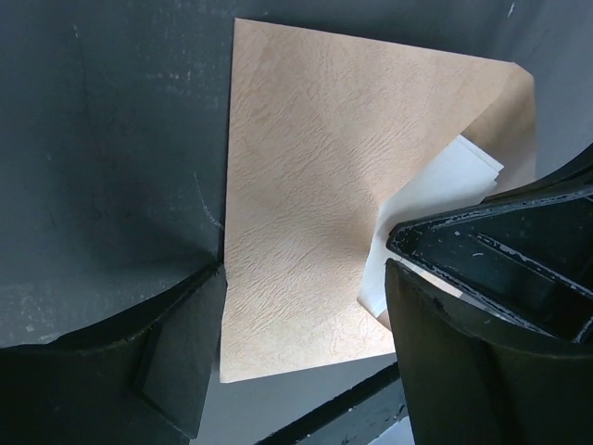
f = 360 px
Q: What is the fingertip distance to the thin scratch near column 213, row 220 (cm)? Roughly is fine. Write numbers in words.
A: four centimetres
